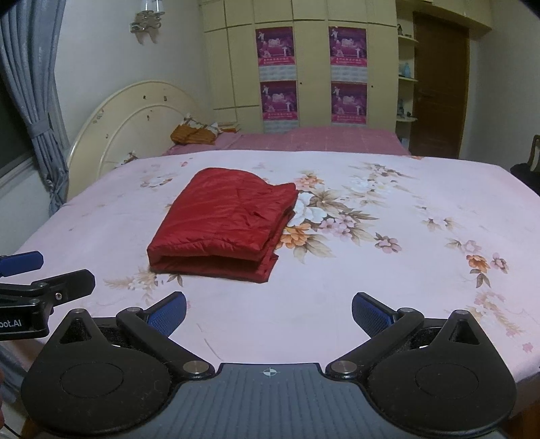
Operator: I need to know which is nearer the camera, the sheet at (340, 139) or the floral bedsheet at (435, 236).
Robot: the floral bedsheet
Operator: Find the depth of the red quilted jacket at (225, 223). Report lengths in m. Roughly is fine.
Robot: 0.44 metres
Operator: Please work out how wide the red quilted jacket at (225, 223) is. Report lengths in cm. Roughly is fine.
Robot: 23 centimetres
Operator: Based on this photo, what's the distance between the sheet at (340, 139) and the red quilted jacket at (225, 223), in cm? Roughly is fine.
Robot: 172 centimetres
